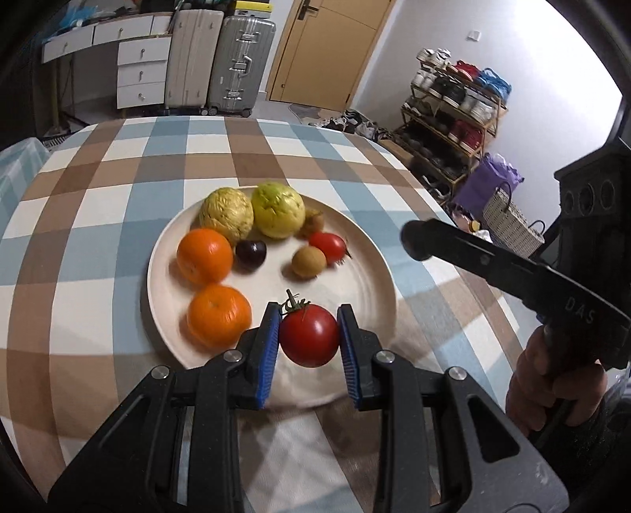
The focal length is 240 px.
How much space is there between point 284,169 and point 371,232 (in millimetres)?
169

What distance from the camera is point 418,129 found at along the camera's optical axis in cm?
179.3

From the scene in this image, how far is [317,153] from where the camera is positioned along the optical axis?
0.45 meters

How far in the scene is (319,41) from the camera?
1834 mm

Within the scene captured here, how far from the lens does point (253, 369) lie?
0.240 feet

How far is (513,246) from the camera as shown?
938 millimetres

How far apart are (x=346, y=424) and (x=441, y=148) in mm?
2033

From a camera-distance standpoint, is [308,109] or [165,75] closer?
[165,75]

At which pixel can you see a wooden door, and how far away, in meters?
(327, 51), 1.955 meters

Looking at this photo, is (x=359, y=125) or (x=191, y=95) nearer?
(x=191, y=95)

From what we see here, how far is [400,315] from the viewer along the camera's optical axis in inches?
9.96

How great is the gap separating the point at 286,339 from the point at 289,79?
9.013ft

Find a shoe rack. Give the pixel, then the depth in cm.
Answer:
[454, 111], 143.6 cm

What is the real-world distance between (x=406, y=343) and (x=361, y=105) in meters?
3.02

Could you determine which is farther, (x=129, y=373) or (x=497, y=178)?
(x=497, y=178)

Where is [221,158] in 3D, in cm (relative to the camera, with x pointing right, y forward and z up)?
(-13.9, 34.7, 14.1)

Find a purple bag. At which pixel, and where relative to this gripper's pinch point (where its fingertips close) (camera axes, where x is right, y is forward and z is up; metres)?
(491, 182), offset (1.161, 1.061, 0.451)

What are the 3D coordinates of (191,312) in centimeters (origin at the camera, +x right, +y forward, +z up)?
(-8.3, 15.2, -4.6)

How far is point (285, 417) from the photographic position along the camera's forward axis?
0.15m

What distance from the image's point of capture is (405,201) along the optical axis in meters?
0.44
